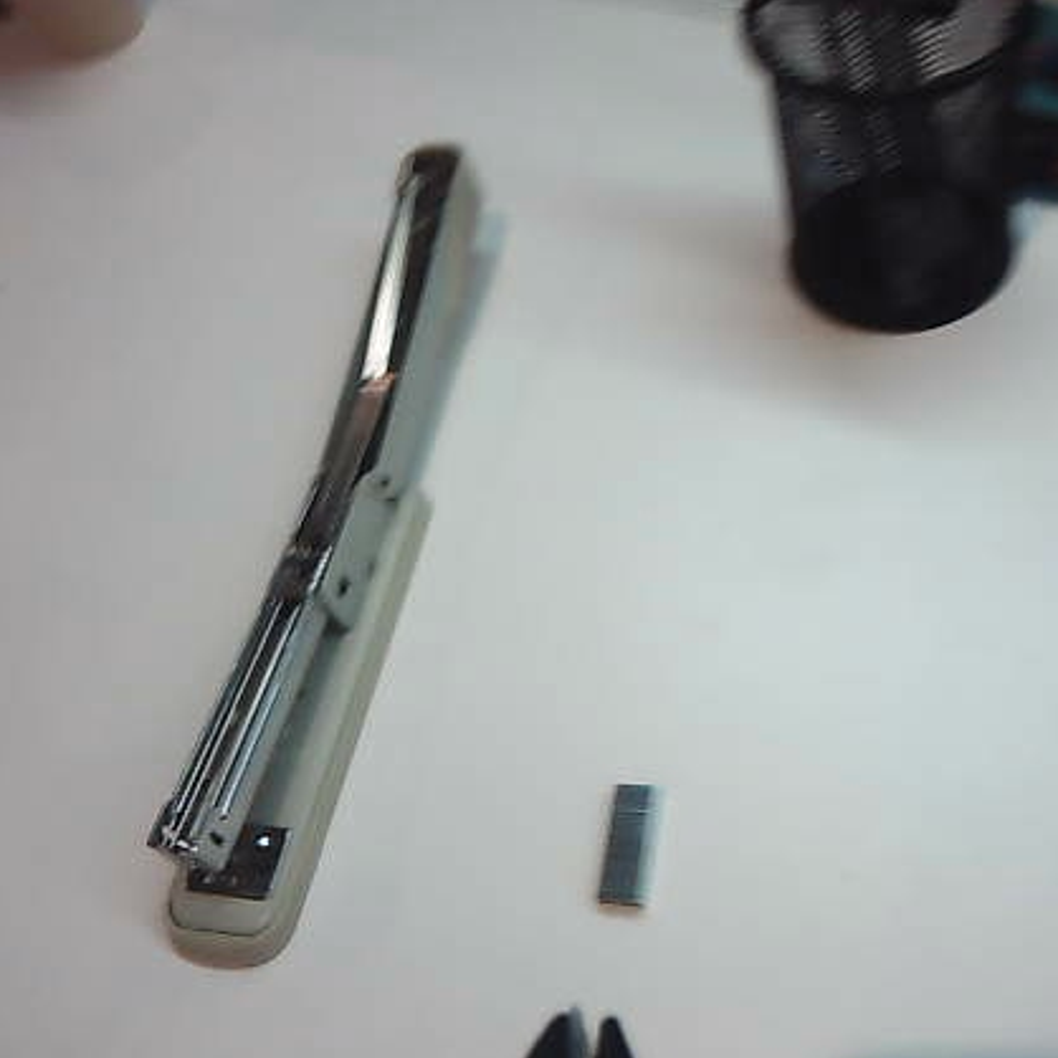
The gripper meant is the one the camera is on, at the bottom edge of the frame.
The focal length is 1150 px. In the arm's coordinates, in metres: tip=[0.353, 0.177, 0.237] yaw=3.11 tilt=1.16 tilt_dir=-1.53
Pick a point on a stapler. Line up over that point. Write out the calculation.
Stapler: at (241, 823)
Where the gripper would land: below the image
Offset right in the image ≈ -0.150 m
Offset up in the image ≈ 0.105 m
Image right, in the arm's axes = (cos(yaw), sin(yaw)) = (cos(3.11), sin(3.11)) = (-1.000, 0.032)
Image up, in the arm's axes = (-sin(yaw), cos(yaw)) = (-0.032, -1.000)
Move = offset right × image right + offset up × image up = -0.150 × (-1.000, 0.032) + 0.105 × (-0.032, -1.000) = (0.147, -0.110) m
Target = tip + move = (0.353, 0.177) + (0.147, -0.110) = (0.500, 0.067) m
Length of the move = √(0.147² + (-0.110)²) = 0.184 m
Lined up to begin with (within 0.02 m)? 0.184 ≥ 0.02, so no
